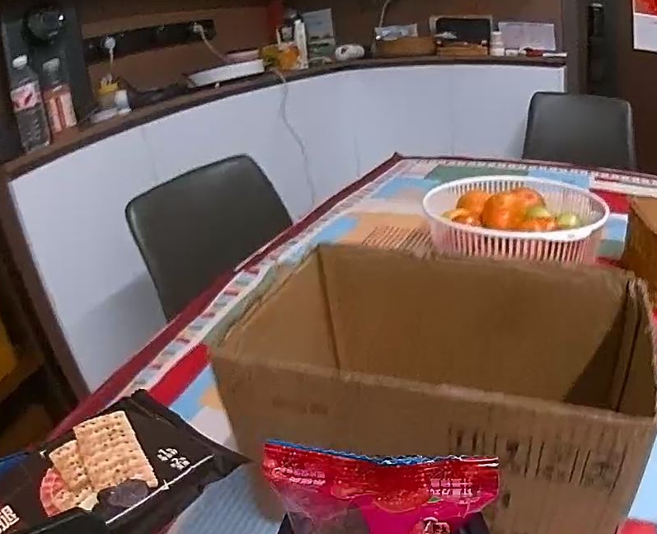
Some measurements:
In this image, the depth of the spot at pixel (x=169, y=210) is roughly 0.98 meters.
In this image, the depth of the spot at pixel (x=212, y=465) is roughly 0.14 meters.
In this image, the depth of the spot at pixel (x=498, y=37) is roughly 2.00 meters.
